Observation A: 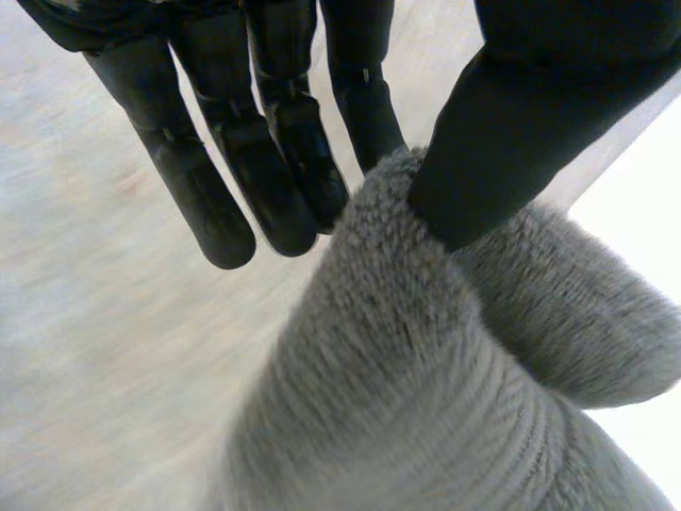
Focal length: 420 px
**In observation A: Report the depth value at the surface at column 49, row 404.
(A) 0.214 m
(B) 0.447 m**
B

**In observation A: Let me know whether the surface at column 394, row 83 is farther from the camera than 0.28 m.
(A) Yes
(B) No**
A

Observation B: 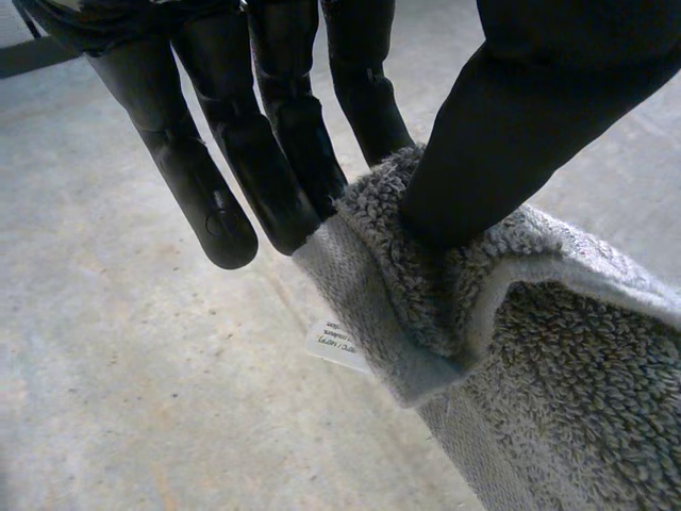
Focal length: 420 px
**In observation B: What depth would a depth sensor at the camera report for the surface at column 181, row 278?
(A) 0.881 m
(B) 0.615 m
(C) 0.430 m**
A

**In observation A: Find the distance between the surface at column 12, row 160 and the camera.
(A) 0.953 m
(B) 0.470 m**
B

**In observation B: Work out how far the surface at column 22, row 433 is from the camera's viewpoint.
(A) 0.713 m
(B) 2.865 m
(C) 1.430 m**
A

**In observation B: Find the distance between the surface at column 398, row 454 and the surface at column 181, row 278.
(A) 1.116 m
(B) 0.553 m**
B

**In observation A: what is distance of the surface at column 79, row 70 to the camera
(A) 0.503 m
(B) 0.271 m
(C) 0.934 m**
A

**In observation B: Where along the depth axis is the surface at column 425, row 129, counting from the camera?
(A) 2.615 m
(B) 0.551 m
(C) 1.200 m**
C

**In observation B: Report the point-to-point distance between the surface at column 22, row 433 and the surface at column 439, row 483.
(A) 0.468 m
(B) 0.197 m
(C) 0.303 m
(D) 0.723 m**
D

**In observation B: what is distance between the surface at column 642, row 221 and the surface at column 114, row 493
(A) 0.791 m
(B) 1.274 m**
B

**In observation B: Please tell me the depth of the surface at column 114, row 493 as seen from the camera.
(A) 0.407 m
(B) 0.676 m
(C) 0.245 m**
B

